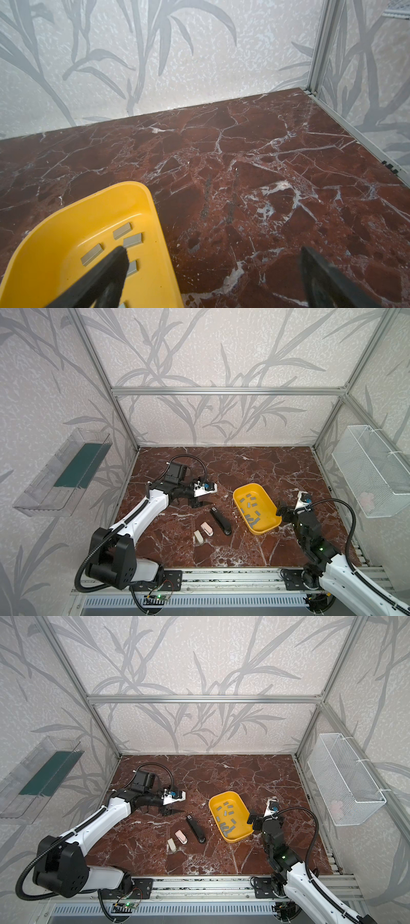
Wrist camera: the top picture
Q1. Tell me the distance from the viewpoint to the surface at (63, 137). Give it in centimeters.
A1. 53.6 cm

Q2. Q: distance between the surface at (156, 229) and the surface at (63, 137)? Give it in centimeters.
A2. 51.4 cm

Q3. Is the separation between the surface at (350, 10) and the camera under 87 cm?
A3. yes

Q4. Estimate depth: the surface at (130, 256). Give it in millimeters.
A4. 247 mm

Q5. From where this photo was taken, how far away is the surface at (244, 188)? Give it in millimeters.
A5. 299 mm

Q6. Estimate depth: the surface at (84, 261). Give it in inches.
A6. 9.9 in

